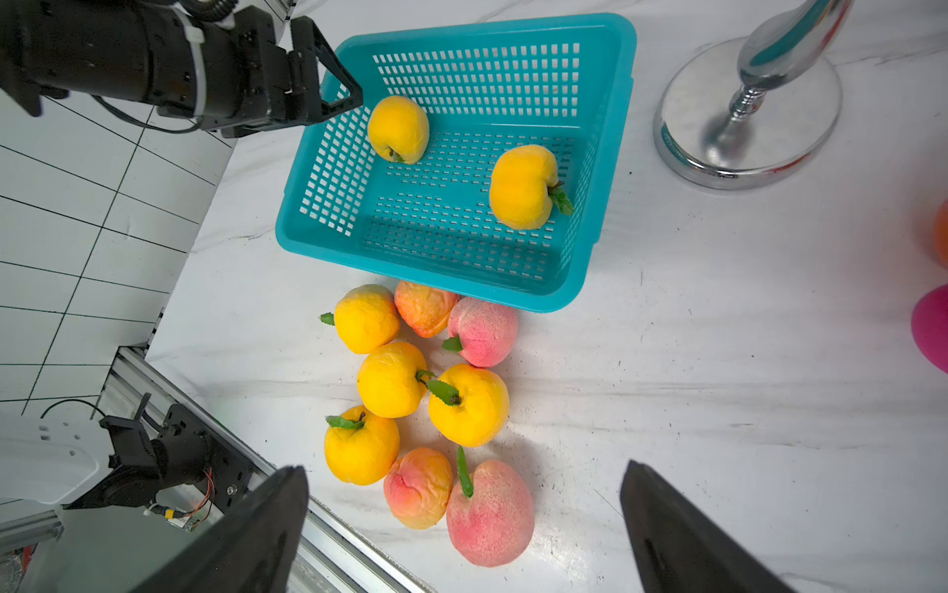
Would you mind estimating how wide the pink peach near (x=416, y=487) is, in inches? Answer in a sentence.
The estimated width of the pink peach near (x=416, y=487) is 2.5 in.
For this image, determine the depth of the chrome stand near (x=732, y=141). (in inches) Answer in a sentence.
The chrome stand near (x=732, y=141) sits 12.8 in from the camera.
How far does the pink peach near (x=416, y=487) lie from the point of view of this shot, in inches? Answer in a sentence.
Judging by eye, the pink peach near (x=416, y=487) is 12.4 in from the camera.
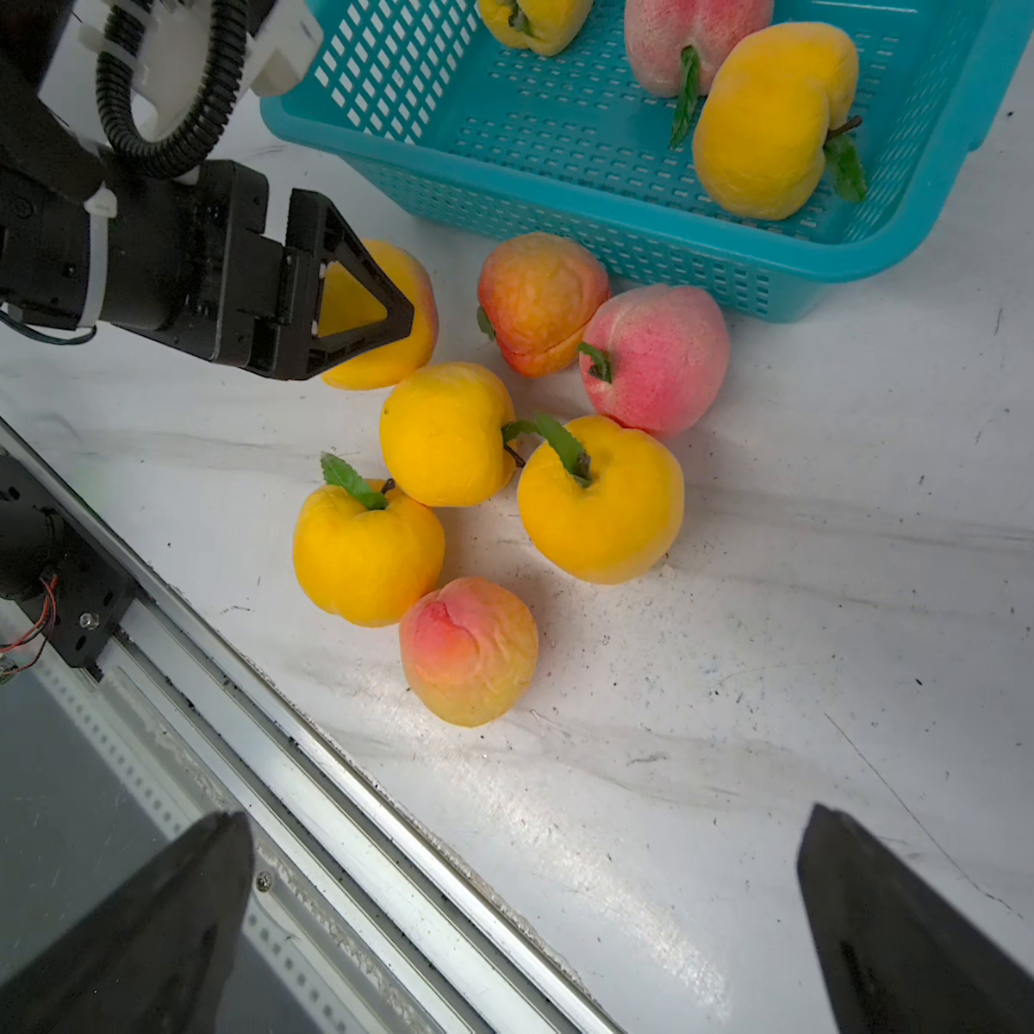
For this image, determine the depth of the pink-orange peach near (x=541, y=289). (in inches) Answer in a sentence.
The pink-orange peach near (x=541, y=289) sits 11.8 in from the camera.
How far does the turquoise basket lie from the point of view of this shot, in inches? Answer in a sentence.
Judging by eye, the turquoise basket is 16.0 in from the camera.
